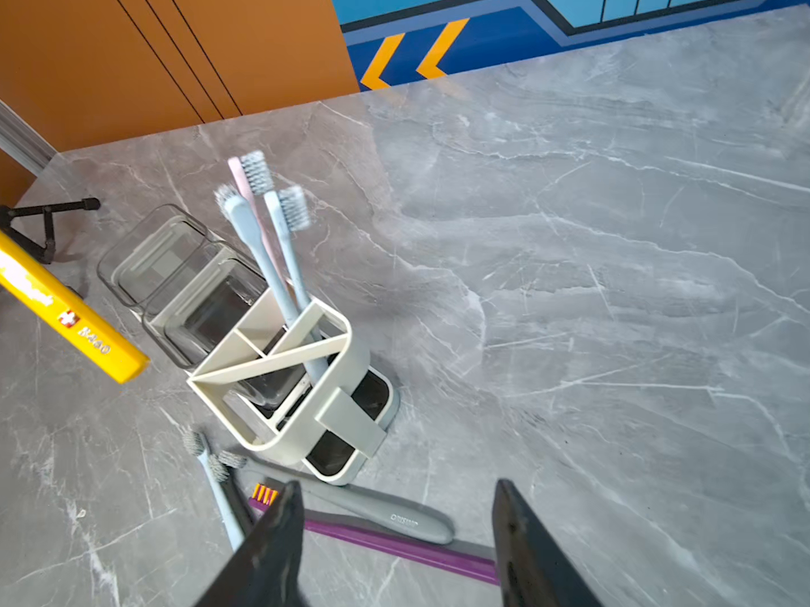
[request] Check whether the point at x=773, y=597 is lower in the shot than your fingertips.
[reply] Yes.
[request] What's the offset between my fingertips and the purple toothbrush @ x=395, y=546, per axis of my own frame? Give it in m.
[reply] The purple toothbrush @ x=395, y=546 is 0.003 meters to the left, 0.163 meters down and 0.087 meters forward.
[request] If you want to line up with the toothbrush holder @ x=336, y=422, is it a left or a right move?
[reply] It's left for the toothbrush holder.
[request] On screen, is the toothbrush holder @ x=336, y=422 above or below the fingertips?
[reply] The toothbrush holder @ x=336, y=422 appears above the fingertips in the image.
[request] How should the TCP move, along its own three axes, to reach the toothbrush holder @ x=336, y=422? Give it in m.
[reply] In the end effector's own frame, reaching the toothbrush holder @ x=336, y=422 takes a move of 0.037 meters to the left, 0.079 meters down and 0.102 meters forward.
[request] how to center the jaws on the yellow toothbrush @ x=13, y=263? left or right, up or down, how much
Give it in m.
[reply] 0.145 meters to the left and 0.031 meters up, roughly.
